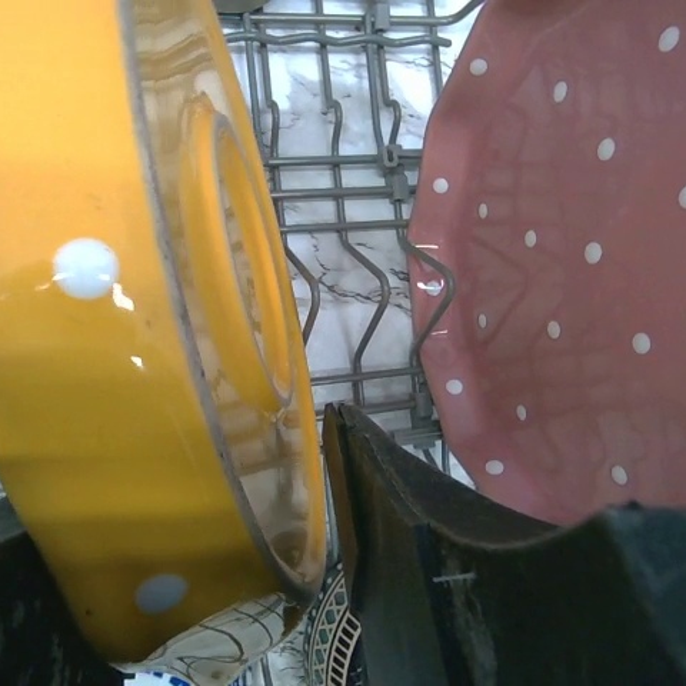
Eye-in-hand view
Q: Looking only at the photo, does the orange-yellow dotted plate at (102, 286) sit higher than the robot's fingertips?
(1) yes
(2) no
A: 1
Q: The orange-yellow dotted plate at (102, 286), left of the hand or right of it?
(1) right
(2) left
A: 2
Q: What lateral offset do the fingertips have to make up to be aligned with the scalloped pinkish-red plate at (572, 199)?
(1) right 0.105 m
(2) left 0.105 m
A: 1
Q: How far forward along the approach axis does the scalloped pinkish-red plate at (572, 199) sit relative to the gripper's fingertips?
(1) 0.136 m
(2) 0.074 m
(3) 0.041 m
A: 2
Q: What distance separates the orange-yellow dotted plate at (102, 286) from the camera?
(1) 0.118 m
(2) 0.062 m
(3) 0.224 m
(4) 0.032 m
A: 2
